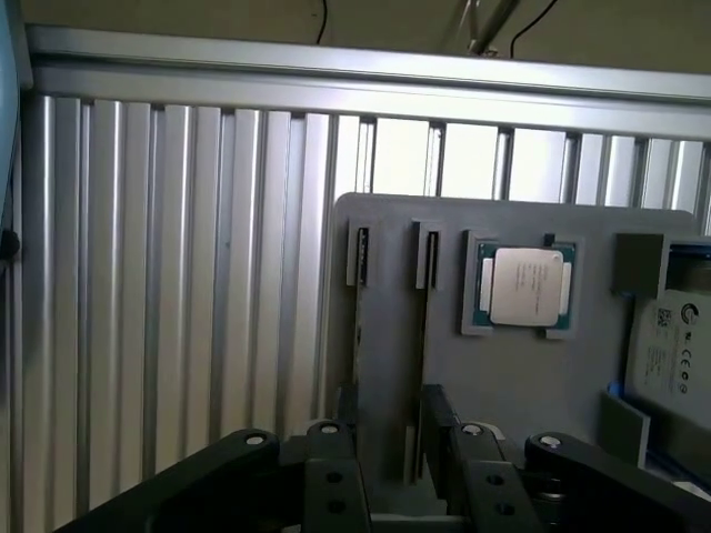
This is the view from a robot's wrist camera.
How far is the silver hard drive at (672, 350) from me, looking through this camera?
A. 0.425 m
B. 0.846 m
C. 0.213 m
C. 0.213 m
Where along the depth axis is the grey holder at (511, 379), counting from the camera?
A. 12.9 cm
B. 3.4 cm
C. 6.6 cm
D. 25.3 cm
D. 25.3 cm
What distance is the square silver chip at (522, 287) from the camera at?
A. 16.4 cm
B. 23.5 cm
B. 23.5 cm
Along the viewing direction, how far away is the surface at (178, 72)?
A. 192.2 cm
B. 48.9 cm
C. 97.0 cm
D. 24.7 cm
D. 24.7 cm
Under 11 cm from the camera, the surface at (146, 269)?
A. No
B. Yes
A. No
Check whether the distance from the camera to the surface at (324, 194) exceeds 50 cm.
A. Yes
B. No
B. No
